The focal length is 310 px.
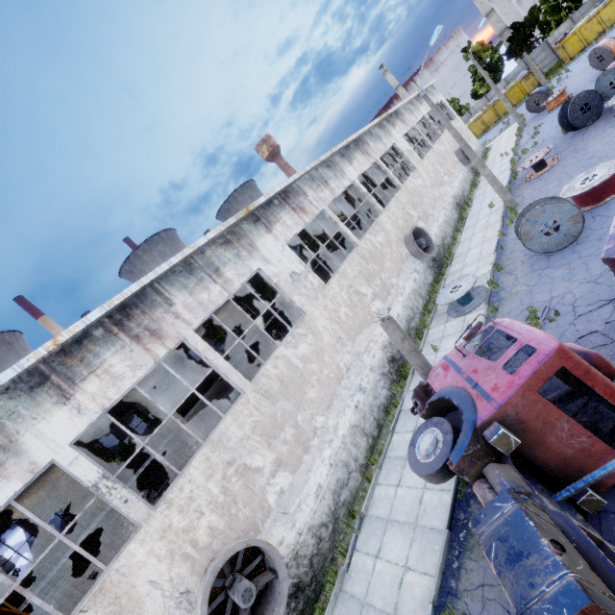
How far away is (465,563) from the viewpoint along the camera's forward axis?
6789mm

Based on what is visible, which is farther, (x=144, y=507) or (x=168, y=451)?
(x=168, y=451)

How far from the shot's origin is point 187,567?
7.55m

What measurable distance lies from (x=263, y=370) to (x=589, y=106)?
25.4 meters

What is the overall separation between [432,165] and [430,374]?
23965 mm

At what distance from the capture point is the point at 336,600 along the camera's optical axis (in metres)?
8.41

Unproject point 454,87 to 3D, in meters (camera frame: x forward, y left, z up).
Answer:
(73.75, -35.15, 52.66)

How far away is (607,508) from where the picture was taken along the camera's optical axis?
5734mm

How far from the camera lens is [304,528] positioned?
30.7 ft

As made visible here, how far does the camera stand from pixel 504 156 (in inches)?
1134

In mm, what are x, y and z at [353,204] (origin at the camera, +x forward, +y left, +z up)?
(45219, -6712, 15191)

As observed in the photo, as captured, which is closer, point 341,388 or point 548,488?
point 548,488

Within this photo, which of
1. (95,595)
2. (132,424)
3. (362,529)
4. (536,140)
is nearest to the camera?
(95,595)

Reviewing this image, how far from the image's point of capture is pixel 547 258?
12625 mm

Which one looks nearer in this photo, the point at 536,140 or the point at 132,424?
the point at 536,140

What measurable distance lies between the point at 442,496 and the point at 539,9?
68.2 m

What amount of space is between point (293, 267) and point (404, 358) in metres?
6.87

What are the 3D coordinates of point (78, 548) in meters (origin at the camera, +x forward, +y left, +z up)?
(6.79, 5.06, -5.32)

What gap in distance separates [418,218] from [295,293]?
503 inches

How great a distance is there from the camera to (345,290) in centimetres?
1433

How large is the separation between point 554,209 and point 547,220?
1.51ft

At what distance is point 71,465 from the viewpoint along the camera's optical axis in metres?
7.12

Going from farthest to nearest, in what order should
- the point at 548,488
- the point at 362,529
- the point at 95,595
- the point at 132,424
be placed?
the point at 132,424 > the point at 362,529 > the point at 95,595 > the point at 548,488
